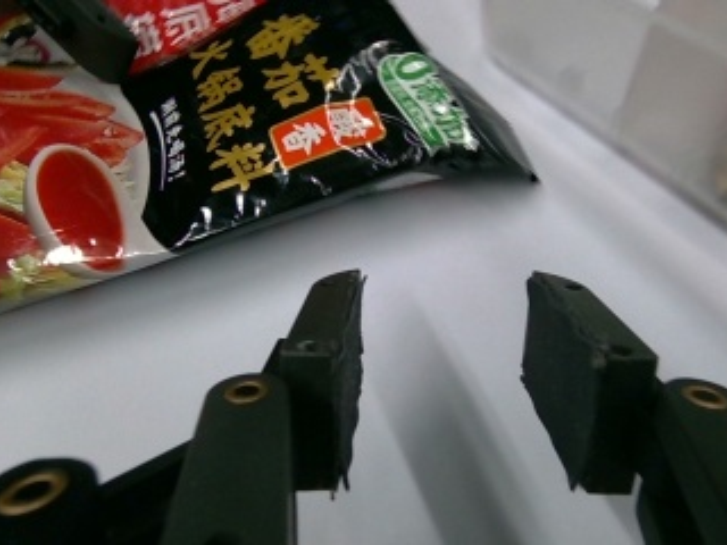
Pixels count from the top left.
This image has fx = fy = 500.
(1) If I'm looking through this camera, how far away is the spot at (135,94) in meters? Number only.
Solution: 0.186
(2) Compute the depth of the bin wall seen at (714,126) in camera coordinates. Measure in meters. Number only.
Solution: 0.123
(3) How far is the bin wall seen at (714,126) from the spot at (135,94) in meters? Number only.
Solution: 0.188
